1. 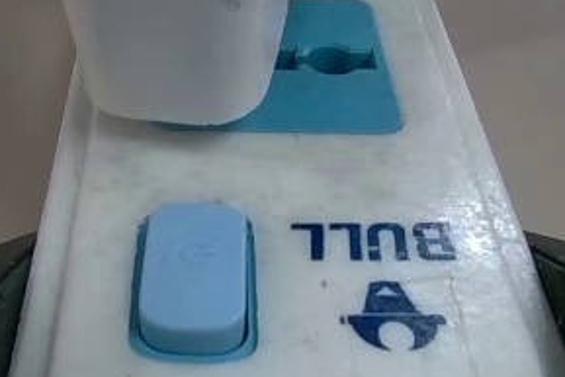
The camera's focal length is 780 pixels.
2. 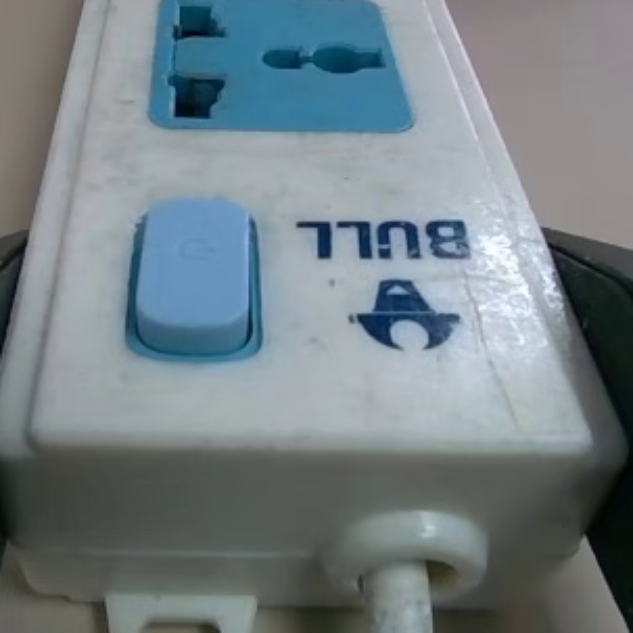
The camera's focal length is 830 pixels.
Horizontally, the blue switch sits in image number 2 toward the left.
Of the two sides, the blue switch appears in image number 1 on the left.
